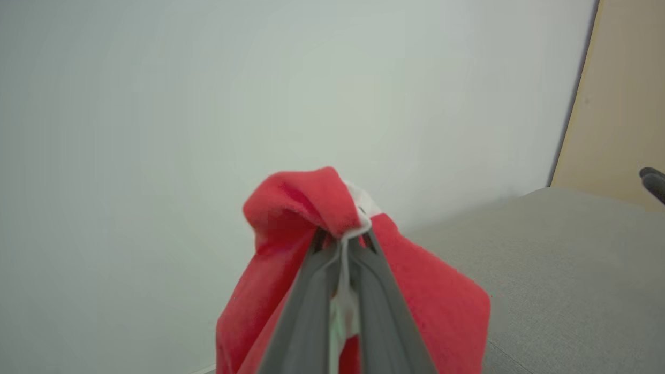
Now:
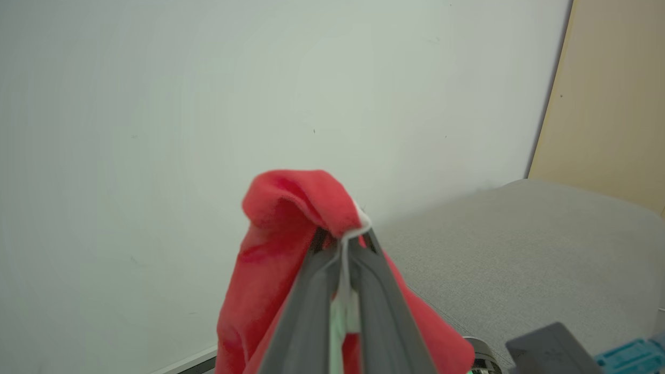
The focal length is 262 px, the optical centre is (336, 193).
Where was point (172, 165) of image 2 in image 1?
[190, 169]
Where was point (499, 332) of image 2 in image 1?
[541, 355]
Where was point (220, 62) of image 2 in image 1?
[242, 63]
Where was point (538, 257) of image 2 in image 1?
[576, 272]
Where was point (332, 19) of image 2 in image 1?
[357, 20]
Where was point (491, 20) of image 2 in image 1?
[516, 22]
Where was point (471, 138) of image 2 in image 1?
[495, 145]
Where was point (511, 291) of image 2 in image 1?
[550, 310]
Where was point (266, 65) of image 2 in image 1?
[289, 66]
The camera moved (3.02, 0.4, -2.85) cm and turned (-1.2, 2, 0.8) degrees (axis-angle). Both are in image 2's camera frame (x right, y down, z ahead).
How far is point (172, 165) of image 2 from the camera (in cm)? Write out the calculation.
In image 1: (190, 169)
Lens distortion: small
Corrected for the turn = (190, 169) rotated by (1.2, -2, -0.8) degrees = (177, 165)
Disparity in x = 177 - 172 = 5 px, too small to triangulate
Depth by eye ~ 49.2 cm
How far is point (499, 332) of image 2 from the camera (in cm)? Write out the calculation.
In image 1: (541, 355)
Lens distortion: too large to triangulate
Depth by eye ~ 42.7 cm
